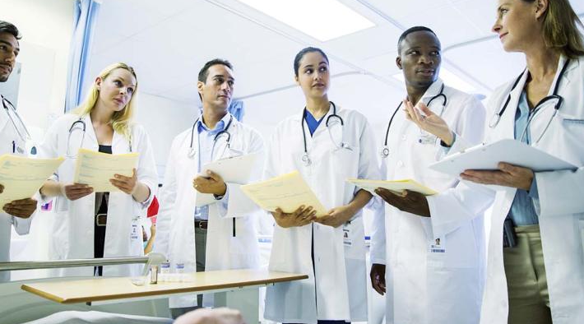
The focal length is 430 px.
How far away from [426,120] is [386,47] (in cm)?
291

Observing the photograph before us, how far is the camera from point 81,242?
210 cm

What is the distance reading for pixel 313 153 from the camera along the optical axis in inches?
79.8

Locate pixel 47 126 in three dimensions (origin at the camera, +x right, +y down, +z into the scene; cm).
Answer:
(-178, -26, 314)

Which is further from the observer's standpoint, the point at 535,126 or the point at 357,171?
the point at 357,171

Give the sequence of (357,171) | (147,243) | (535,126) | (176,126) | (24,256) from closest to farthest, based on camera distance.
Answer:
(535,126) → (357,171) → (24,256) → (147,243) → (176,126)

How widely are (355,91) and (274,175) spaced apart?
394 cm

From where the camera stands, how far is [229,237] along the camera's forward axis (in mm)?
2176

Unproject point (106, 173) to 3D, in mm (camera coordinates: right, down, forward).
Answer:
(-822, 53, 1913)

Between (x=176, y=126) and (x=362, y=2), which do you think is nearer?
(x=362, y=2)

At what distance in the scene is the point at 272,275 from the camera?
179 cm

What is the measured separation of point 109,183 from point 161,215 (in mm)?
445

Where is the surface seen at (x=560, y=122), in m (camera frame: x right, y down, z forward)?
(0.78, -0.12, 1.24)

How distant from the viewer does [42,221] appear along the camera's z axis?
10.1 ft

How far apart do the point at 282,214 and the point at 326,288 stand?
1.19 ft

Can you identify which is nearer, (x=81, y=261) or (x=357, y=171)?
(x=81, y=261)

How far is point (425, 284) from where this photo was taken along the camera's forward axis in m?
1.63

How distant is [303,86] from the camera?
2.19 metres

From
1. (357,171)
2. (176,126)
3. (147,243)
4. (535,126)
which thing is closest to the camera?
(535,126)

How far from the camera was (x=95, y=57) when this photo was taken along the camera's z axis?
4563 millimetres

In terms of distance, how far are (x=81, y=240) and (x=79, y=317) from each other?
0.76 metres

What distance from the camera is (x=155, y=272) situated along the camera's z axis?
1.54m

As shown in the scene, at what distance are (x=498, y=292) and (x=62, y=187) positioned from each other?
1872 millimetres
